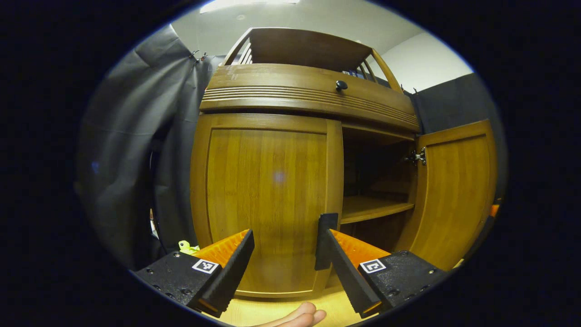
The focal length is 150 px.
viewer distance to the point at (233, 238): 12.0 cm
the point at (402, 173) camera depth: 35.1 cm
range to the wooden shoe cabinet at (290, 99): 23.0 cm
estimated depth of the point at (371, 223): 49.9 cm
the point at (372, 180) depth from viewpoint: 51.9 cm
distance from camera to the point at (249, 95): 22.2 cm
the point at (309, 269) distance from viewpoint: 21.9 cm
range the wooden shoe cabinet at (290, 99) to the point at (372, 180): 48.2 cm
